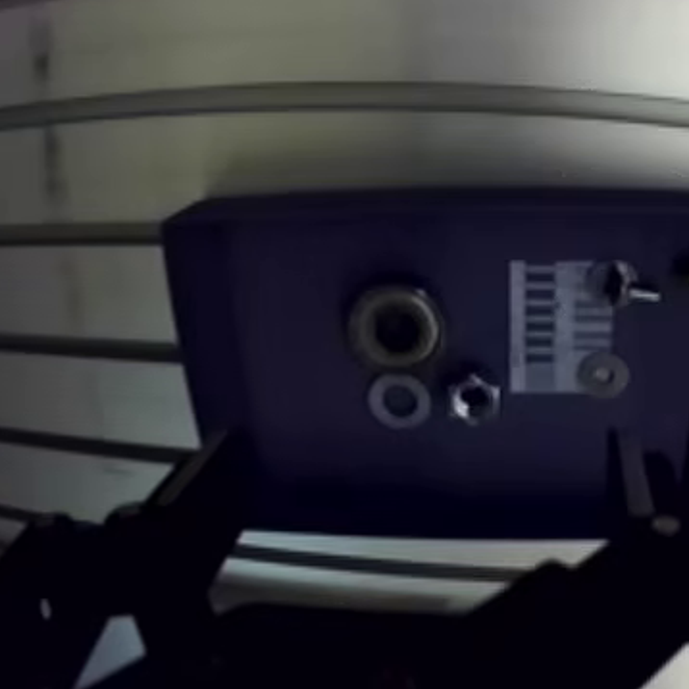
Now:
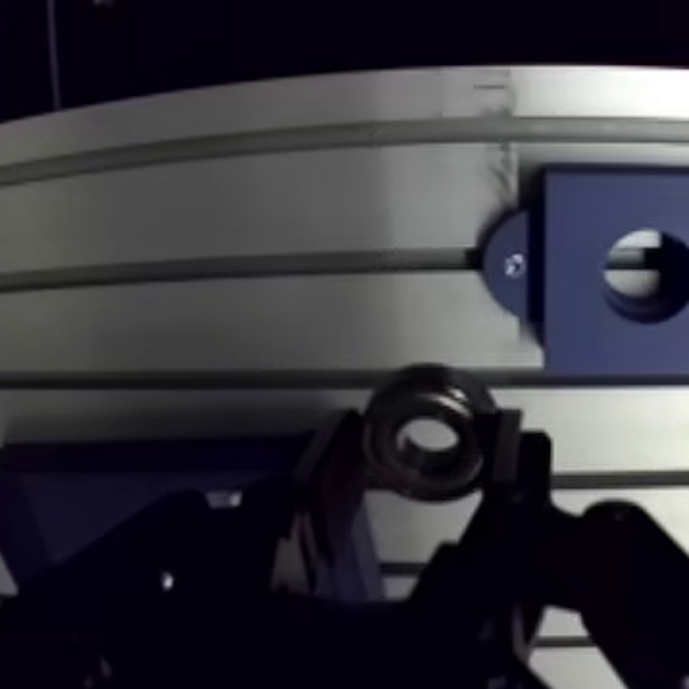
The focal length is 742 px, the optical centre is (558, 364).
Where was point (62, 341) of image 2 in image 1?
[369, 38]
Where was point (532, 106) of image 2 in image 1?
out of view
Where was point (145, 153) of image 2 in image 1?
out of view
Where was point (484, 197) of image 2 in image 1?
out of view
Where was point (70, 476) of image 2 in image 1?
[362, 215]
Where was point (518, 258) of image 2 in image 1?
out of view
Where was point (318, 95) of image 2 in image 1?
out of view
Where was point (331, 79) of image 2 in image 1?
out of view
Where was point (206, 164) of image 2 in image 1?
out of view
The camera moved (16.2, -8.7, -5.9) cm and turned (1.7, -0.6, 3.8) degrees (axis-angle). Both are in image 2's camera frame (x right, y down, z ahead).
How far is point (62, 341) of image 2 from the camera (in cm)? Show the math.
Same point in image 1: (369, 38)
Lens distortion: too large to triangulate
Depth ≈ 28.6 cm
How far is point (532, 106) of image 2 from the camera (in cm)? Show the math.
Same point in image 1: out of view, so can't triangulate
Depth ≈ 25.9 cm
